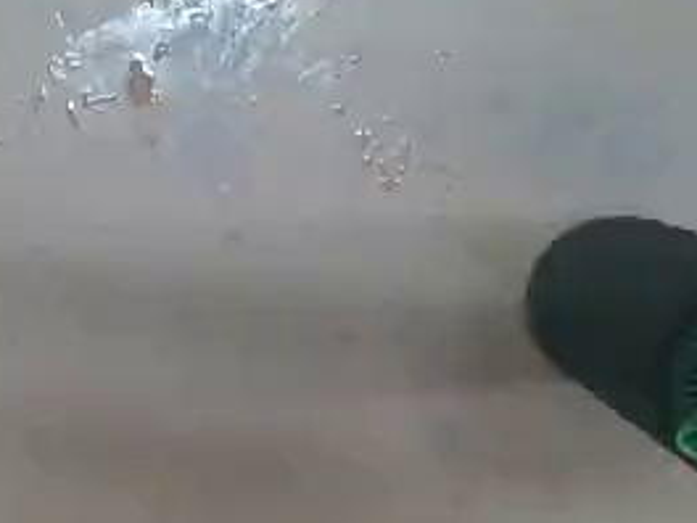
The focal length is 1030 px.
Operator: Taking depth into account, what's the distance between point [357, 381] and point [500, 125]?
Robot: 16.2 cm or so.
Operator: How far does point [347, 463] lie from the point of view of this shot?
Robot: Roughly 59.7 cm.
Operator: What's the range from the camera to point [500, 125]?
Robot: I'd say 58.1 cm.
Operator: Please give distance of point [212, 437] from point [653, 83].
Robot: Roughly 31.2 cm in a straight line.
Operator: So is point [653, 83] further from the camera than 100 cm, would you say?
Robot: No
